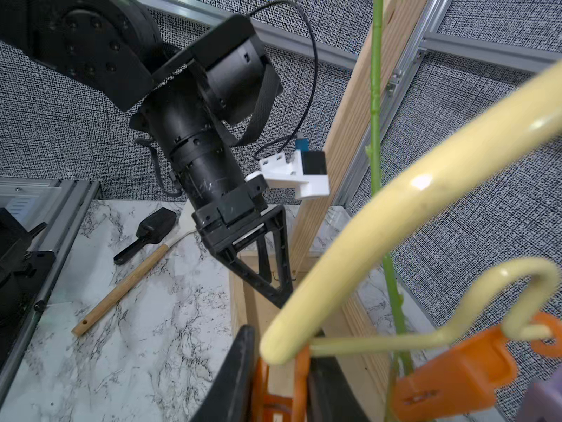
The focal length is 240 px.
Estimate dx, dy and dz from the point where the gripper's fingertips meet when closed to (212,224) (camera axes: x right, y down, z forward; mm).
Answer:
(-54, -39, 91)

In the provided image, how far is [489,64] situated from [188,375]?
0.76 meters

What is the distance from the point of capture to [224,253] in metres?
0.19

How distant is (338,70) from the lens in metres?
0.60

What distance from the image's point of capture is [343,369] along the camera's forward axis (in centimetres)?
40.1

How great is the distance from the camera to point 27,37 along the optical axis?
0.496 feet

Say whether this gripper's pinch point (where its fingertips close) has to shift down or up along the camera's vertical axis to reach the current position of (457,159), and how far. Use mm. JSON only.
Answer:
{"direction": "up", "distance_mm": 57}

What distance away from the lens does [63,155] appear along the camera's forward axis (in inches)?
20.93

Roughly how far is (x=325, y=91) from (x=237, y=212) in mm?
544

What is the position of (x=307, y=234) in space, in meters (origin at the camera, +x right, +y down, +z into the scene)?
(0.048, 0.040, 0.439)

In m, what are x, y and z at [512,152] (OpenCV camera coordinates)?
(0.041, -0.010, 0.042)

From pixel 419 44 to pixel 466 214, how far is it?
1.323 feet

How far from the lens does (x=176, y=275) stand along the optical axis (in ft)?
1.49

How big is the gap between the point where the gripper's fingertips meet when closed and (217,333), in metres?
0.35

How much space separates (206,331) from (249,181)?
0.987 ft

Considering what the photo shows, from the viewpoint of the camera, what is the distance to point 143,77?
0.17 metres

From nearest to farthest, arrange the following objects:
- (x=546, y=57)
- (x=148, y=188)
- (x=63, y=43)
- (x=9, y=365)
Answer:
(x=63, y=43) → (x=9, y=365) → (x=546, y=57) → (x=148, y=188)

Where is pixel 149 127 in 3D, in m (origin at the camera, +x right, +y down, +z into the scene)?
(-0.120, -0.071, 0.212)

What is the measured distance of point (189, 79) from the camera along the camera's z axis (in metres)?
0.20

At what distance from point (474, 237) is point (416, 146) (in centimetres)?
25.2

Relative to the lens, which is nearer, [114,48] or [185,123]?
[114,48]

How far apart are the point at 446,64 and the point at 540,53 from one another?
19.4cm

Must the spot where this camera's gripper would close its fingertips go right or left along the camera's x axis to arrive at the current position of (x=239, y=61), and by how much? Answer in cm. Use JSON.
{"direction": "left", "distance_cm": 3.2}

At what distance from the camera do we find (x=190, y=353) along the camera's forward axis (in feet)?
1.19

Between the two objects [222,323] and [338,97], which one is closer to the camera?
[222,323]

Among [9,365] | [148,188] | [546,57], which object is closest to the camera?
[9,365]
